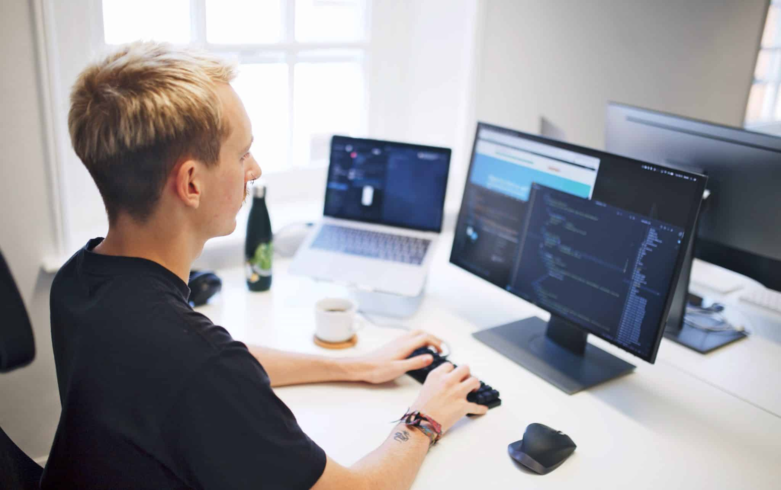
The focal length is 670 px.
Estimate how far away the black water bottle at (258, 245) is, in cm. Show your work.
Opposite edges: (258, 185), (258, 292)
Physical size ≈ 28.5 cm
Size in pixels = 292 - 185 = 107 px
Distance from the camera = focal length × physical size / size in pixels = 670 × 28.5 / 107 = 178.5 cm
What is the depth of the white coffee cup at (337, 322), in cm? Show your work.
Opposite edges: (334, 297), (334, 342)
Physical size ≈ 10.5 cm
Size in pixels = 342 - 297 = 45 px
Distance from the camera = focal length × physical size / size in pixels = 670 × 10.5 / 45 = 156.3 cm
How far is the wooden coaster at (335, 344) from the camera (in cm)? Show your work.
Opposite edges: (313, 342), (357, 341)
Physical size ≈ 10.1 cm
Size in pixels = √((357 - 313)² + (342 - 341)²) = 44 px
Distance from the camera = focal length × physical size / size in pixels = 670 × 10.1 / 44 = 153.8 cm
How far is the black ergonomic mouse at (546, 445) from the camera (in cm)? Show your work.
Opposite edges: (559, 430), (522, 468)
Physical size ≈ 9.3 cm
Size in pixels = √((559 - 522)² + (468 - 430)²) = 53 px
Distance from the camera = focal length × physical size / size in pixels = 670 × 9.3 / 53 = 117.6 cm
